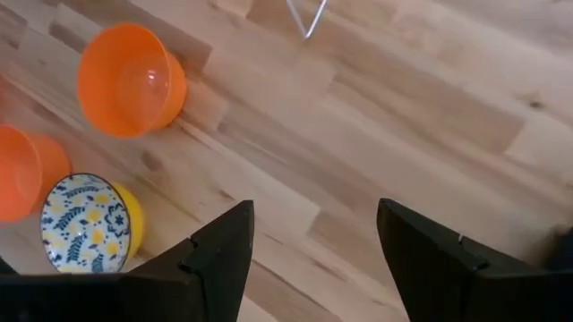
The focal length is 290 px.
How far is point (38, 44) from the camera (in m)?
0.39
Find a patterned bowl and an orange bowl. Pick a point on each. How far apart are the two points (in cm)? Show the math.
Patterned bowl: pixel (92, 214), depth ~ 35.4 cm
Orange bowl: pixel (132, 84), depth ~ 34.7 cm
Gap in the image plane ~ 16.6 cm
Depth gap = 35.4 - 34.7 = 0.7 cm
Distance = sqrt(gap in the image plane**2 + depth gap**2) = sqrt(16.6**2 + 0.7**2) = 16.6 cm
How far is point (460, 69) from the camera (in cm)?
26.2
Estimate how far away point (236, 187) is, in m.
0.32
